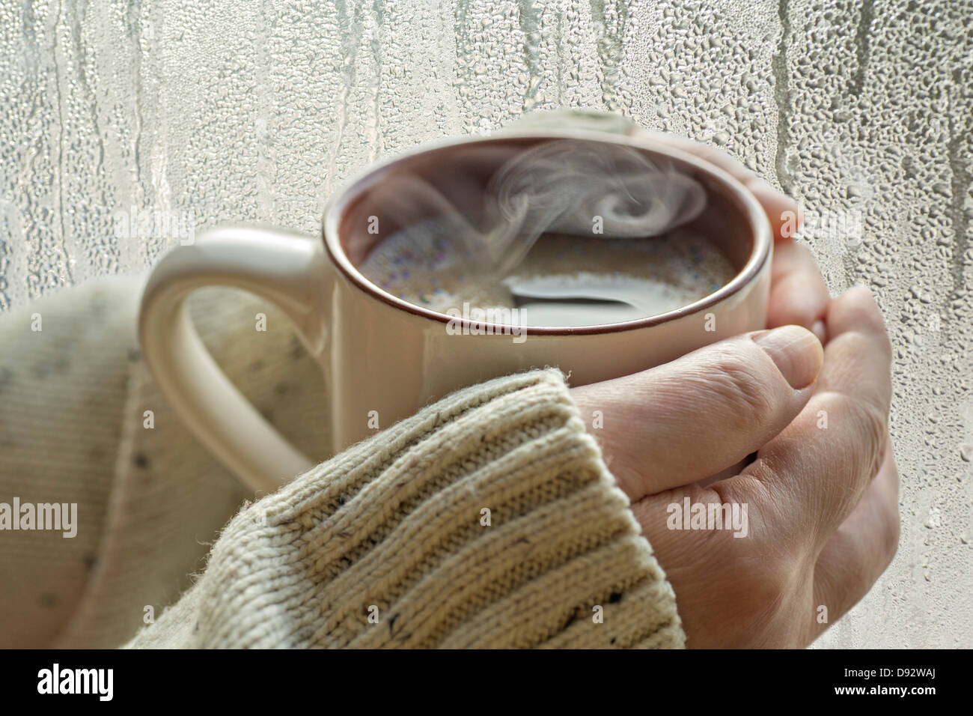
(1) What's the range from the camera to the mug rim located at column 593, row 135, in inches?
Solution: 10.4
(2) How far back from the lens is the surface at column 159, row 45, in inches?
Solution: 13.1
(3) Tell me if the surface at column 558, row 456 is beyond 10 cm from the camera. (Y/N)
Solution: Y.
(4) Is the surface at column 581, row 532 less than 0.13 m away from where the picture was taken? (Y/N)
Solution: N.
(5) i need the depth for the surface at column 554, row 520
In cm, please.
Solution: 21.2
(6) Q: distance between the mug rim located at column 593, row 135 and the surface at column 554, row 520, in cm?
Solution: 9.1
